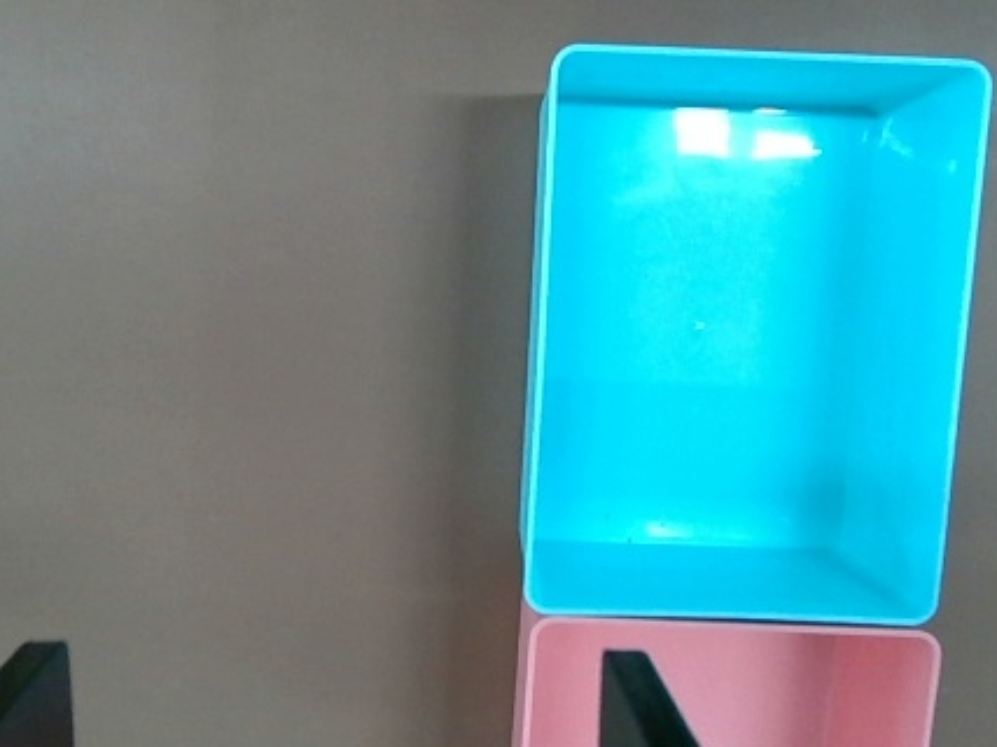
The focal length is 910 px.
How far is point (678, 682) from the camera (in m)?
0.623
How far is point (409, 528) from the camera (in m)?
0.615
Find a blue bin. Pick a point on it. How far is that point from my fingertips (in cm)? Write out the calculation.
Where the fingertips would meet: at (343, 668), depth ≈ 16.4 cm
Blue bin: at (757, 218), depth ≈ 59.4 cm
Forward = object depth − fingertip depth = 59.4 − 16.4 = 43.0 cm
Right of the fingertips ≈ 24.5 cm
Down from the fingertips ≈ -14.0 cm
Total distance = √(forward² + right² + down²) = √(43.0² + 24.5² + (-14.0)²) = 51.4 cm
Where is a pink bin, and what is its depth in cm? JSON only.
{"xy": [830, 703], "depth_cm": 62.2}
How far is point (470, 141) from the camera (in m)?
0.589
